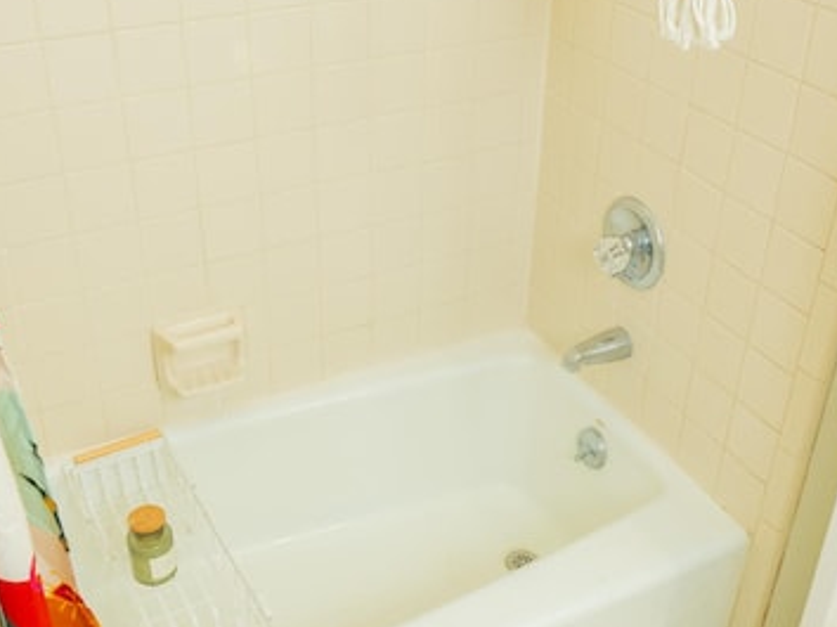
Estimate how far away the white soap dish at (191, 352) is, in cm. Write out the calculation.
Opposite edges: (152, 356), (243, 356)
True size ≈ 16.8 cm
Apparent size = 243 - 152 = 91 px
Focal length ≈ 1040 px
Depth = focal length · true size / apparent size = 1040 · 16.8 / 91 = 192.0 cm
